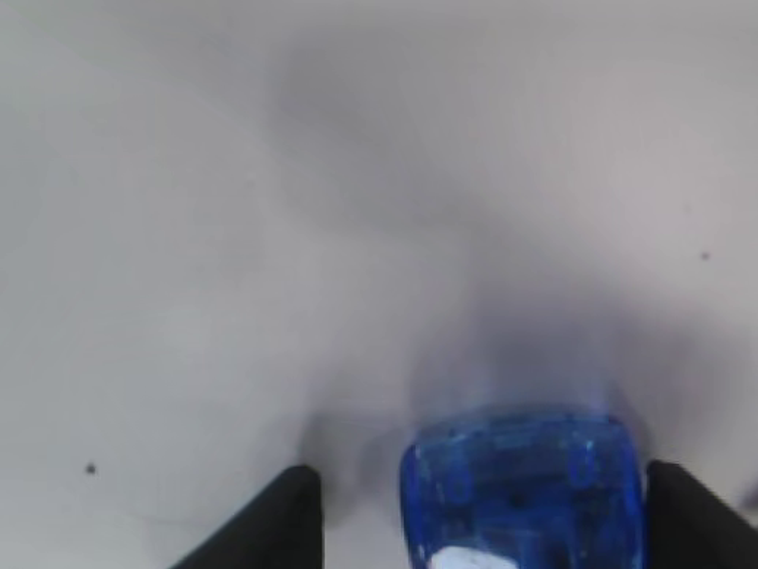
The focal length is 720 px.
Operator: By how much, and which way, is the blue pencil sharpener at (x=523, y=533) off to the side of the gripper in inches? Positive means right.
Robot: +0.2
